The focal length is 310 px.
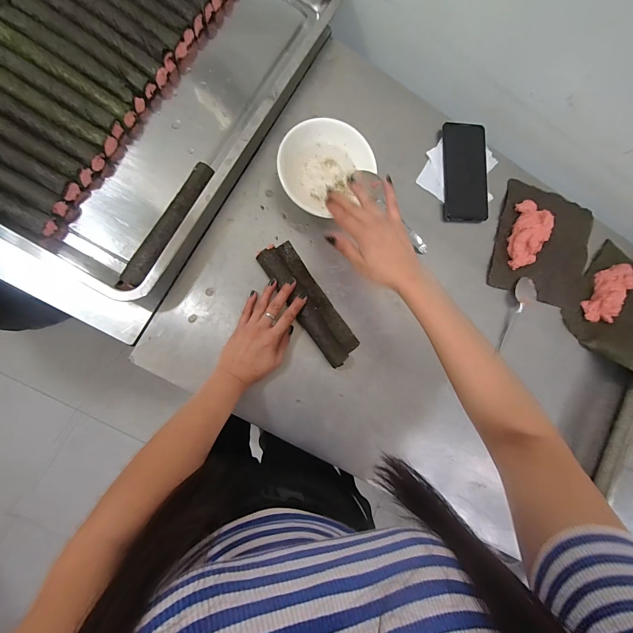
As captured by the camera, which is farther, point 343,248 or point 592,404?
point 592,404

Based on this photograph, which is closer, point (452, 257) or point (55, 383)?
point (452, 257)

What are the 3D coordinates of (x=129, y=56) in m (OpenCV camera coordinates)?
(-0.260, -0.362, 0.433)

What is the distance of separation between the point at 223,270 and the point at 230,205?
9.8 cm

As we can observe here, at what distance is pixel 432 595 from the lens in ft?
0.534

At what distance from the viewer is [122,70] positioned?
0.430 m

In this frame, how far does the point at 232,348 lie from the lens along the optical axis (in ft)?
1.416

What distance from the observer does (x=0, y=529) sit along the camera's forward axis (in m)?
1.161

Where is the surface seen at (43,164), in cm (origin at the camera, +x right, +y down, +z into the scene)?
(-35.6, -19.9, 40.6)

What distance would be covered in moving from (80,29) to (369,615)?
27.40 inches

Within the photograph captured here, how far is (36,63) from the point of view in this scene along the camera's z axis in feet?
1.349

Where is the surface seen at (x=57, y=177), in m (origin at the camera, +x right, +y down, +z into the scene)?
(-0.340, -0.182, 0.408)

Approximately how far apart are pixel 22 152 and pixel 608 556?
70.5 centimetres

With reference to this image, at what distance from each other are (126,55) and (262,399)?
51.9cm

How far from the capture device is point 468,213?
535 mm

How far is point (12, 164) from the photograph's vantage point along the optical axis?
1.312 ft

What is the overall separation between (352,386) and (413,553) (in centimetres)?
30.0

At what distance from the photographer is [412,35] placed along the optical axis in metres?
0.521

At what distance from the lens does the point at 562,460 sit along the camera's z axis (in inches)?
10.93

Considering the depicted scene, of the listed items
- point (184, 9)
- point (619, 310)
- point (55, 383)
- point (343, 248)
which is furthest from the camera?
point (55, 383)

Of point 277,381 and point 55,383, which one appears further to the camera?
point 55,383

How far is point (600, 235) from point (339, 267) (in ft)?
1.625

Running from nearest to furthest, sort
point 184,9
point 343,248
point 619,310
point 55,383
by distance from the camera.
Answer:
point 343,248 < point 184,9 < point 619,310 < point 55,383
